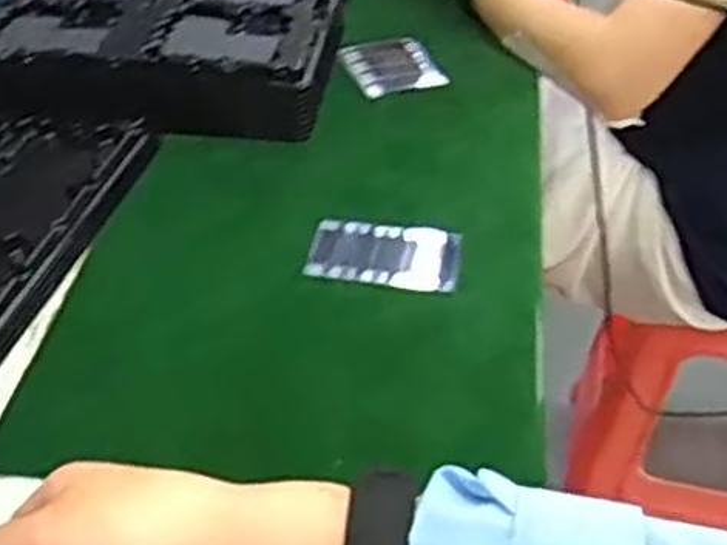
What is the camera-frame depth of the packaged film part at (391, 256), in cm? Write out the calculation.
Edges: (310, 245), (460, 264)
Physical size across the view ≈ 10.1 cm
Size in the image = sqrt((460 - 310)^2 + (264 - 245)^2) = 151 px
Focal length ≈ 1000 px
Distance from the camera = focal length * physical size / size in the image = 1000 * 10.1 / 151 = 66.9 cm
